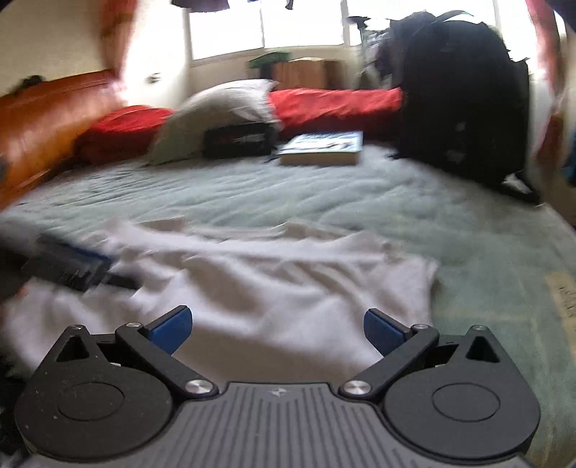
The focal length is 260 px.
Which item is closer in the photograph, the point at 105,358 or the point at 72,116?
the point at 105,358

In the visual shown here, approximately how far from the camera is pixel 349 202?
387 millimetres

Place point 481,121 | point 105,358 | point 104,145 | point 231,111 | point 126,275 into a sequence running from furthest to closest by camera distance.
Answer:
point 104,145 > point 231,111 > point 481,121 > point 126,275 > point 105,358

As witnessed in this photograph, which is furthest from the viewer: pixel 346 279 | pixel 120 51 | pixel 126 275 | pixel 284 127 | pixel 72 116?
pixel 120 51

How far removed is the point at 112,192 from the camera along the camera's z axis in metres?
0.577

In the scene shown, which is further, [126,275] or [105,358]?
[126,275]

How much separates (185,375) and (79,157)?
58.37 inches

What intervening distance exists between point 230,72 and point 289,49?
2.044 ft

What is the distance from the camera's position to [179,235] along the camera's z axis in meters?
0.336

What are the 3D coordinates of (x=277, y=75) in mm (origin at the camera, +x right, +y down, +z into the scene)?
(-13, -1242, 1648)

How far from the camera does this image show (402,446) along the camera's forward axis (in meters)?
0.037

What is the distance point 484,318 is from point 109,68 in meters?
2.142

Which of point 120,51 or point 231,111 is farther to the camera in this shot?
point 120,51

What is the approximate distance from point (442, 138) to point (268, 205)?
0.458m

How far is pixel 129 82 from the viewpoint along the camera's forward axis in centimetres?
154.5

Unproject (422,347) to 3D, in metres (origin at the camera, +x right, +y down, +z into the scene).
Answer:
(0.045, 0.031, 0.071)

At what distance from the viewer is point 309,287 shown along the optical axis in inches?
8.82

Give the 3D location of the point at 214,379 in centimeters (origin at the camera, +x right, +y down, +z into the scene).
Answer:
(-4.5, 9.2, 16.8)

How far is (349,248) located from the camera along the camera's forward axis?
10.40 inches

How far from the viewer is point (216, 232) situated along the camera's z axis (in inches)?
13.51

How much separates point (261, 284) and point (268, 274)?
0.019m

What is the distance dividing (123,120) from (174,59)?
5.206 feet

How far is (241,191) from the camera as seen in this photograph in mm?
467
